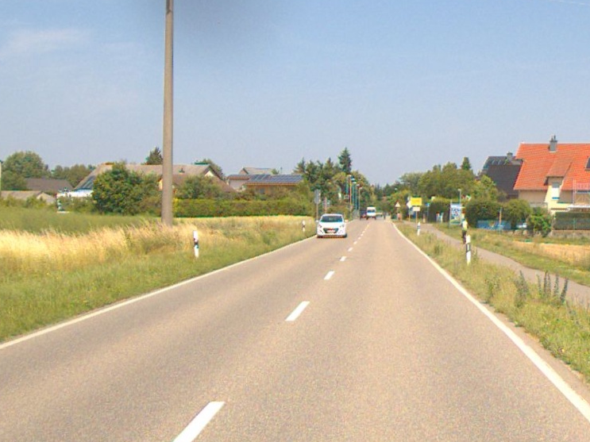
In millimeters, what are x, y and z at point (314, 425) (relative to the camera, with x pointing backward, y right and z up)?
(-9295, 141, -1412)

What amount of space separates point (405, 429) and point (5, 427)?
113 inches

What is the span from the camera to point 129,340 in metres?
15.9

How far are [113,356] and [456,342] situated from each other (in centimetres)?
422

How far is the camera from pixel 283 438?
8.87 m

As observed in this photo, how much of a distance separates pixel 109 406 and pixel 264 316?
8.57m

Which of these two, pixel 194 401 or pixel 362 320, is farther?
pixel 362 320

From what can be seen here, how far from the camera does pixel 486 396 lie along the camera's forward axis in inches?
437

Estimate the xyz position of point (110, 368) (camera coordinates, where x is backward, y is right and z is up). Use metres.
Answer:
(-12.93, -1.80, -1.39)

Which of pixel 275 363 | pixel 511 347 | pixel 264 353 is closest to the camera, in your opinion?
pixel 275 363

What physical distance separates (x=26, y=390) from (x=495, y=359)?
5.18 metres

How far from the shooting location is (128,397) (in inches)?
430

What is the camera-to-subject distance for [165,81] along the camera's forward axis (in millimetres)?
45305

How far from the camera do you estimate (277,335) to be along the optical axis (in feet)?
53.0

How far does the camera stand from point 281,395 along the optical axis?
10920 millimetres

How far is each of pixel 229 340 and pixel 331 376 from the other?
3647mm

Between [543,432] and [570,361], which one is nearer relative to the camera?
[543,432]

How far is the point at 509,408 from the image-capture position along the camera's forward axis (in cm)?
1034

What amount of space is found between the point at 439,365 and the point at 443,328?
4205 millimetres

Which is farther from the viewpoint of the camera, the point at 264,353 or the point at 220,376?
the point at 264,353

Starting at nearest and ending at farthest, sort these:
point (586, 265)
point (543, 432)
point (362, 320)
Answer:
point (543, 432) < point (362, 320) < point (586, 265)

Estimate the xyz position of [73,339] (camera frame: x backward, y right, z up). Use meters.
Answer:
(-16.13, -2.69, -1.39)

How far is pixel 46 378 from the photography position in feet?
40.2
